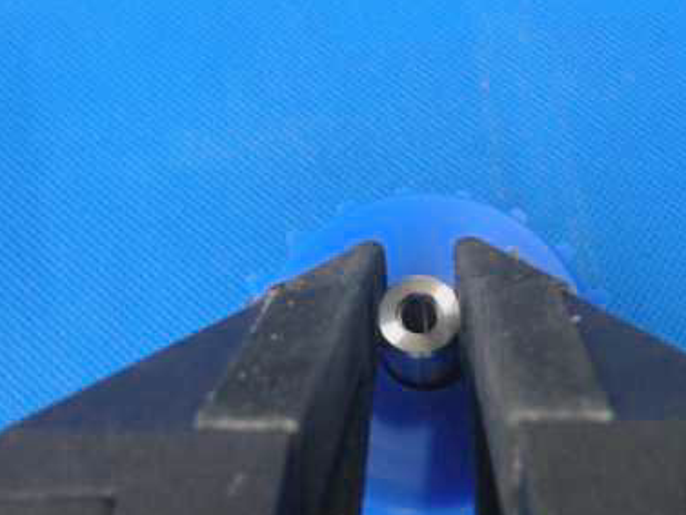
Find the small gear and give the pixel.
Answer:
(426, 481)

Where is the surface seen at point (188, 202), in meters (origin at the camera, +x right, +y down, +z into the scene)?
(-0.029, -0.010, 0.223)

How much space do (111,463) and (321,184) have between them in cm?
14.4

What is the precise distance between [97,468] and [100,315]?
13.6 centimetres

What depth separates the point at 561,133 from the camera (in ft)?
0.74

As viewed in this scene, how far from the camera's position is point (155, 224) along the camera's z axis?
222 millimetres

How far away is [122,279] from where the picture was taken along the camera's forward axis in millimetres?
218

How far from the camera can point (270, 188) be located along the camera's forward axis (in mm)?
223

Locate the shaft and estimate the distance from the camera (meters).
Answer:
[419, 313], 0.155 meters

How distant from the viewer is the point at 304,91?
0.759 feet

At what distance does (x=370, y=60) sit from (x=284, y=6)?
0.02 m

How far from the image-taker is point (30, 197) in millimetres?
226

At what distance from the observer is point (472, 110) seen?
0.748ft

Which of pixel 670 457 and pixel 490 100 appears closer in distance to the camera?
pixel 670 457

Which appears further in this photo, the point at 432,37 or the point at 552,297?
the point at 432,37

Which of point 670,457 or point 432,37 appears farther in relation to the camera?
point 432,37

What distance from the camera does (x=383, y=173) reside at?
223 mm

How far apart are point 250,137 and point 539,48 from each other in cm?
6.0

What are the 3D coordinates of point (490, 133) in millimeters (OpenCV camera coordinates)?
(28, -24, 226)
